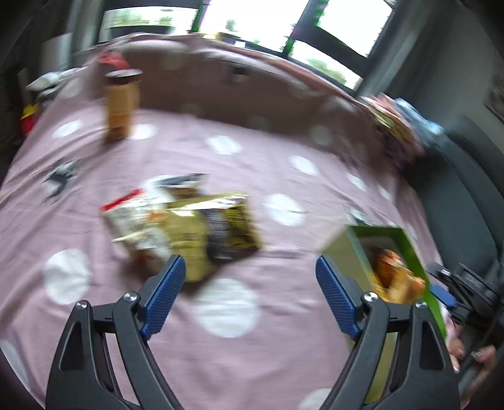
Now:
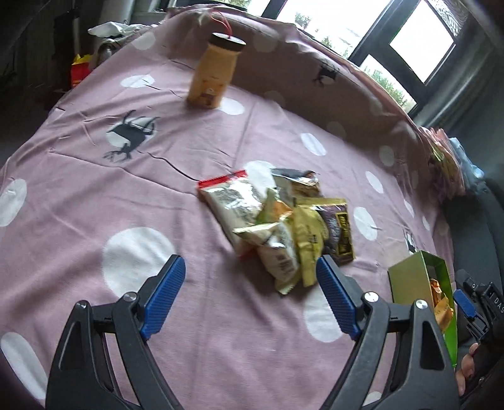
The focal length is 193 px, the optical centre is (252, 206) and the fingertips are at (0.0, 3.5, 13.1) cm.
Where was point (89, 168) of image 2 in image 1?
[33, 213]
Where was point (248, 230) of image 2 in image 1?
[125, 238]
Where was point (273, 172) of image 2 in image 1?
[159, 184]
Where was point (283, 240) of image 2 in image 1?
[154, 242]
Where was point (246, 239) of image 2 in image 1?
[128, 246]
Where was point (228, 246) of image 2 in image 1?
[123, 254]
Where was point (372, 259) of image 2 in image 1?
[292, 245]
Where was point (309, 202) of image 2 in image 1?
[184, 203]
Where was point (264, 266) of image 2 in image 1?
[147, 267]
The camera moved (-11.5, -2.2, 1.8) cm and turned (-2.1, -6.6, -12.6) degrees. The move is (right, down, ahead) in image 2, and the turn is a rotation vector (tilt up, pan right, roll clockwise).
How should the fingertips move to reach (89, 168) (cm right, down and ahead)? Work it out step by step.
In image 1: (33, 213)
Lens distortion: too large to triangulate
Depth by eye ≈ 15.7 cm
Right of the camera ≈ -18.5 cm
Down from the camera ≈ -4.3 cm
Offset = (right, down, depth) - fingertips = (-18.5, -4.3, 15.7) - (0.0, 3.5, 13.1) = (-18.5, -7.8, 2.6) cm
Would closing now pinch that exact spot? no
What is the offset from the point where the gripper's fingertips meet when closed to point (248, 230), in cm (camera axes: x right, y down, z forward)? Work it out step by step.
In image 1: (125, 238)
Lens distortion: too large to triangulate
Depth by eye ≈ 16.9 cm
Right of the camera = (x - centre x) · depth / focal length = (248 - 252) · 16.9 / 193 = -0.4 cm
Down from the camera = (y - centre y) · depth / focal length = (230 - 206) · 16.9 / 193 = 2.1 cm
Offset = (right, down, depth) - fingertips = (-0.4, 2.1, 16.9) - (0.0, 3.5, 13.1) = (-0.4, -1.4, 3.8) cm
Would closing now pinch that exact spot? no
